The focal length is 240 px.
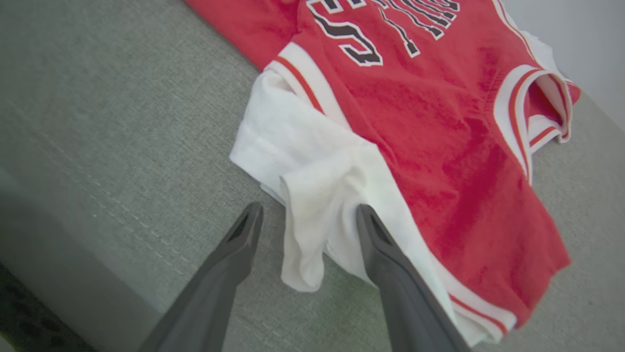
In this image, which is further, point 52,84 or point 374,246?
point 52,84

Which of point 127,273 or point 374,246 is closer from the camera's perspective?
point 374,246

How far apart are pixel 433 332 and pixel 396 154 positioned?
0.297 feet

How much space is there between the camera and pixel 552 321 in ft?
0.436

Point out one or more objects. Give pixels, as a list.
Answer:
- crumpled white sleeve [302, 176]

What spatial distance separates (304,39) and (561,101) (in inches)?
8.18

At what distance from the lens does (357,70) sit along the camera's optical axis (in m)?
0.135

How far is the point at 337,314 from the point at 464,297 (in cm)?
6.0

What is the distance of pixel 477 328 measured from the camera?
0.107m

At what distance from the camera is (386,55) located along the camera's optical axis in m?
0.148

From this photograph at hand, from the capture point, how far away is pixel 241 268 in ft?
0.281

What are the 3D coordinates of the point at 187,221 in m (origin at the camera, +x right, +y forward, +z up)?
(-0.059, 0.112, -0.012)

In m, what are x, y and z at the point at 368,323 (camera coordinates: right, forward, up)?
(0.028, 0.122, -0.065)

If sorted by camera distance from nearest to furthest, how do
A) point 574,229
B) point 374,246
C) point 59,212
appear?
point 374,246, point 59,212, point 574,229

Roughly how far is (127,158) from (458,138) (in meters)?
0.175

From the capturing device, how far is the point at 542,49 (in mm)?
226

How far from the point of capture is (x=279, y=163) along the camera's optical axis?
11.0 cm

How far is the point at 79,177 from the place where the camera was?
0.107m
